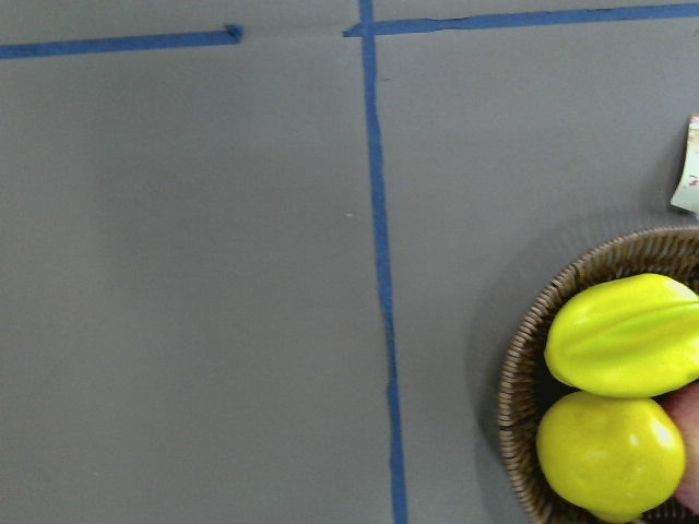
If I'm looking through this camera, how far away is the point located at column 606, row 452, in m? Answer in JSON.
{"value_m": 0.275}
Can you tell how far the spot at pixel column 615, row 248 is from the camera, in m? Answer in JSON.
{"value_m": 0.311}
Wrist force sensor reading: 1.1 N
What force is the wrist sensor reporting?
The wrist sensor is reporting 1.1 N.
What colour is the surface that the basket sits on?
Grey
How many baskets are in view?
One
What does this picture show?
A grey surface marked with strips of blue tape, with a woven basket of fruit-like objects at the lower right.
